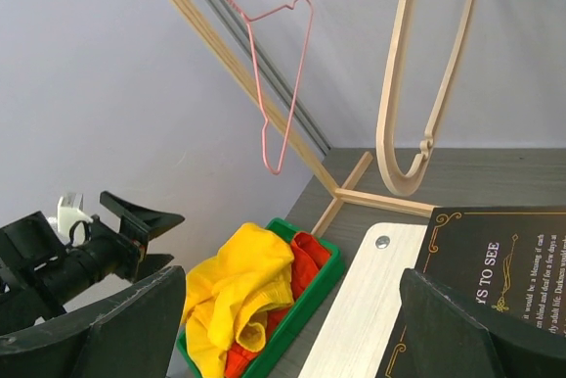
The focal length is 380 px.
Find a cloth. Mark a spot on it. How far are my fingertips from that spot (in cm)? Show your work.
Where the fingertips would meet: pixel (290, 275), depth ≈ 14.9 cm
Cloth: pixel (240, 283), depth ≈ 68.5 cm
Ahead = object depth − fingertip depth = 68.5 − 14.9 = 53.6 cm
Right of the fingertips ≈ -9.9 cm
Down from the fingertips ≈ 8.0 cm
Straight-line distance = √(ahead² + right² + down²) = √(53.6² + (-9.9)² + 8.0²) = 55.1 cm
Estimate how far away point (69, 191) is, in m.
0.72
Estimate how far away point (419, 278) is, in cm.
12.7
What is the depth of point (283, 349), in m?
0.74
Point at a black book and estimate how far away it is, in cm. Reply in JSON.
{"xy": [534, 263], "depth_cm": 21.5}
